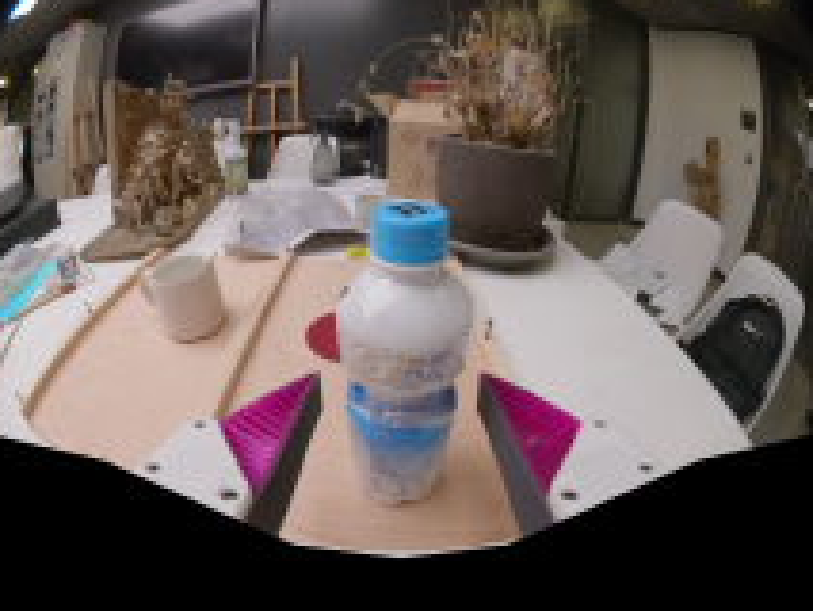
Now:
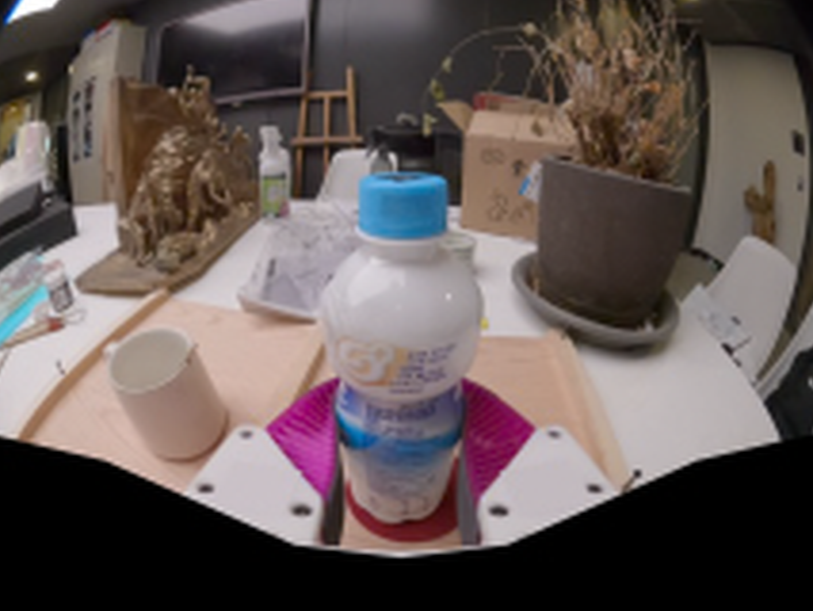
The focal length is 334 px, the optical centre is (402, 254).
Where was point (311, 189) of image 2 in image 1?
[258, 170]
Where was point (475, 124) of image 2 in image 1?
[397, 111]
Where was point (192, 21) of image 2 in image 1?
[150, 17]
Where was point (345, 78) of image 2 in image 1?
[290, 69]
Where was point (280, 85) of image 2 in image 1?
[230, 78]
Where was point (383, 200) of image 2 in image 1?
moved
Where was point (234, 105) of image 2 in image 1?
[187, 97]
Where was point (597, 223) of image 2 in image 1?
[470, 178]
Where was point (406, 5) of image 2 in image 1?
out of view
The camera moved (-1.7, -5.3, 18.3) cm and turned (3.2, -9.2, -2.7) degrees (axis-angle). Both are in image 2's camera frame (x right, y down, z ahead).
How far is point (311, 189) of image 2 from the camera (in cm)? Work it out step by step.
In image 1: (258, 170)
Lens distortion: too large to triangulate
Depth by eye ≈ 244.0 cm
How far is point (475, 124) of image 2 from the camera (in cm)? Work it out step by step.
In image 1: (397, 111)
Lens distortion: too large to triangulate
Depth by eye ≈ 68.6 cm
